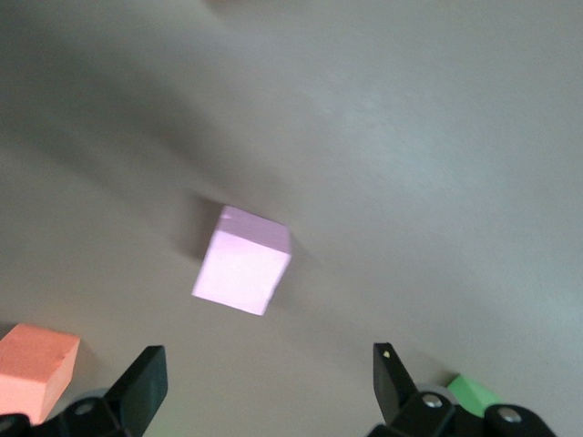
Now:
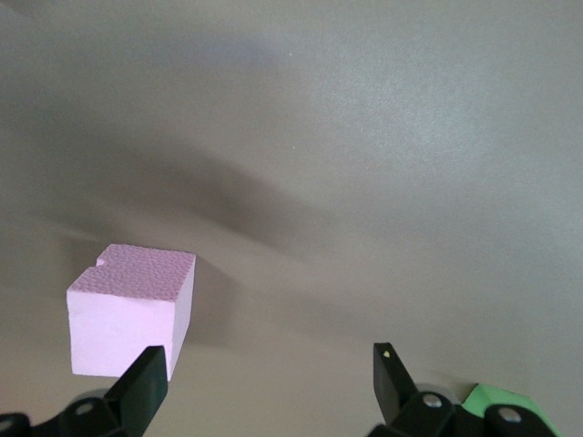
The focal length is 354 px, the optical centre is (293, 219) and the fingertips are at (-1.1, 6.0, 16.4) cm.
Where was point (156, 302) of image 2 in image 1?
[273, 251]
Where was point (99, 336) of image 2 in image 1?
[225, 269]
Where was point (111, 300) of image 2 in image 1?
[244, 243]
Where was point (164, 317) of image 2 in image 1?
[275, 264]
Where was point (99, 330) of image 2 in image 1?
[227, 264]
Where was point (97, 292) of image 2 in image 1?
[236, 235]
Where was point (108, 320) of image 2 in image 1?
[236, 258]
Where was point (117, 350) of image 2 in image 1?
[233, 283]
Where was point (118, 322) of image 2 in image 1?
[243, 261]
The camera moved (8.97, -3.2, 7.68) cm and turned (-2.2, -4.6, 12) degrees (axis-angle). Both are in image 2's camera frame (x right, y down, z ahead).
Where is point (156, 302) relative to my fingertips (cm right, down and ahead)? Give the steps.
In image 1: (273, 251)
Lens distortion: small
Corrected for the turn = (273, 251) rotated by (2.2, 4.6, -12) degrees = (307, 238)
Parallax in x = 307 − 156 = 151 px
Pixels from centre = 307 − 293 = 14 px
Depth = (focal length × move right − pixels from centre × move ahead) / parallax = (354 × 8.97 − 14 × 7.68) / 151 = (3175.38 − 107.52) / 151 = 3067.86 / 151 = 20.3 cm
Right of the camera = (x − centre x) × depth / focal length = (156 − 293) × 20.3 / 354 = -7.9 cm
Down from the camera = (y − centre y) × depth / focal length = (302 − 219) × 20.3 / 354 = 4.8 cm
Offset = (right, down, depth) − fingertips = (-7.9, 4.8, 20.3) − (-1.1, 6.0, 16.4) = (-6.8, -1.2, 3.9) cm
Between the fingers? no
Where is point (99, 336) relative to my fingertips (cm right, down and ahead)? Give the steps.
In image 1: (225, 269)
Lens distortion: small
Corrected for the turn = (225, 269) rotated by (2.2, 4.6, -12) degrees = (264, 265)
Parallax in x = 264 − 99 = 165 px
Pixels from centre = 264 − 293 = -29 px
Depth = (focal length × move right − pixels from centre × move ahead) / parallax = (354 × 8.97 − (-29) × 7.68) / 165 = (3175.38 − (-222.72)) / 165 = 3398.1 / 165 = 20.6 cm
Right of the camera = (x − centre x) × depth / focal length = (99 − 293) × 20.6 / 354 = -11.3 cm
Down from the camera = (y − centre y) × depth / focal length = (336 − 219) × 20.6 / 354 = 6.8 cm
Offset = (right, down, depth) − fingertips = (-11.3, 6.8, 20.6) − (-1.1, 6.0, 16.4) = (-10.2, 0.8, 4.2) cm
Between the fingers? no
